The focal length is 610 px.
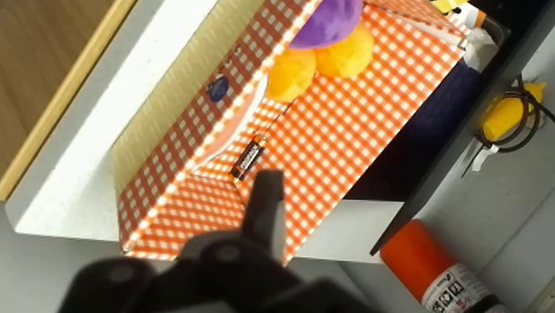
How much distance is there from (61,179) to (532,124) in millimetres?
599

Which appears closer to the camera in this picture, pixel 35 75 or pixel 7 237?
pixel 35 75

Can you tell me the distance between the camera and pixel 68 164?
49.2 centimetres

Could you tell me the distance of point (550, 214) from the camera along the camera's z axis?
0.808 meters

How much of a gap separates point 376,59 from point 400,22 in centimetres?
3.8

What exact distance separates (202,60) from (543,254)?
58.1 cm

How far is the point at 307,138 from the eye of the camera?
0.559m

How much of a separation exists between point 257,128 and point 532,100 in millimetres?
429

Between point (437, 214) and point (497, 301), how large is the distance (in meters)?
0.153

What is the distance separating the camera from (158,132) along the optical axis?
47.1 centimetres

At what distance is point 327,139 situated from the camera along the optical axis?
1.806 ft

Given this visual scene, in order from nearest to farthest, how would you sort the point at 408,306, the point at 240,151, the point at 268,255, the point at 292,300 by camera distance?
the point at 292,300
the point at 268,255
the point at 240,151
the point at 408,306

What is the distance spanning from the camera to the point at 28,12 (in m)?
0.534

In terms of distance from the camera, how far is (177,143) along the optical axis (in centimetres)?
45.1

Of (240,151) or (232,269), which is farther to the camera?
(240,151)

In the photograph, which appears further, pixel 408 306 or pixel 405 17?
pixel 408 306

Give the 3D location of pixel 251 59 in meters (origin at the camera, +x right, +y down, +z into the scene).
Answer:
(-0.017, -0.064, 0.404)

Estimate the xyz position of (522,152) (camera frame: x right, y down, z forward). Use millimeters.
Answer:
(346, -5, 842)

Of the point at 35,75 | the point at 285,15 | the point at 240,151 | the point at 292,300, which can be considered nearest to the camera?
the point at 292,300

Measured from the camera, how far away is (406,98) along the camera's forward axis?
1.691 ft

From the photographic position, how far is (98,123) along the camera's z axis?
1.568ft

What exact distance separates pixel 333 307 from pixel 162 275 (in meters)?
0.039

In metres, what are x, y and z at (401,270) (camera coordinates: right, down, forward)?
(0.181, 0.166, 0.893)
